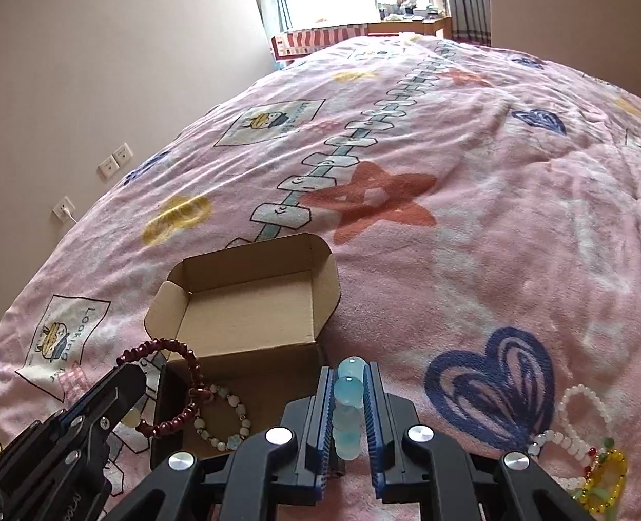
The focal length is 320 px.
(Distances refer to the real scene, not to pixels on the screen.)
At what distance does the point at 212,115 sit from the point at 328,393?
0.799 metres

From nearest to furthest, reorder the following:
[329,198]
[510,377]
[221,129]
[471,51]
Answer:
[510,377] → [329,198] → [221,129] → [471,51]

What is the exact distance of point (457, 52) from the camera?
2.652 feet

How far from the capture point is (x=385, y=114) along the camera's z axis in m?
0.535

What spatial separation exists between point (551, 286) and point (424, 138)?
31.0 centimetres

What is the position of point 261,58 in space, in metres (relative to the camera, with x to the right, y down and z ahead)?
(-0.412, -1.363, 1.781)

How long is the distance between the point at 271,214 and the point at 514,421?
35.5 centimetres

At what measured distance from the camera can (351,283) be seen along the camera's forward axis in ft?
1.006

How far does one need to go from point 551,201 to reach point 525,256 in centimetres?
12.6

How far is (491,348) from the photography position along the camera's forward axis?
0.234 meters

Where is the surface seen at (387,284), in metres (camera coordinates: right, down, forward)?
(0.064, 0.023, 0.297)

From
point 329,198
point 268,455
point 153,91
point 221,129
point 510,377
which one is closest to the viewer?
point 268,455

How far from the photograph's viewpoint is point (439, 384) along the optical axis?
22.9cm

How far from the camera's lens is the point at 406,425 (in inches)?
3.07

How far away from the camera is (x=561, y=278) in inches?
10.09

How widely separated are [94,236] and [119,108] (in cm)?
112.8

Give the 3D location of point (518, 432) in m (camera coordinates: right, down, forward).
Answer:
(0.157, 0.135, 0.188)

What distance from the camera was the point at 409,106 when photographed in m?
0.546

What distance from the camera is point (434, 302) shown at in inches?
10.76

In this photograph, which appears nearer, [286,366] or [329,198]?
[286,366]

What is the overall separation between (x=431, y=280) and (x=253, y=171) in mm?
322

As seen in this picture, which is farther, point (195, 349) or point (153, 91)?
point (153, 91)
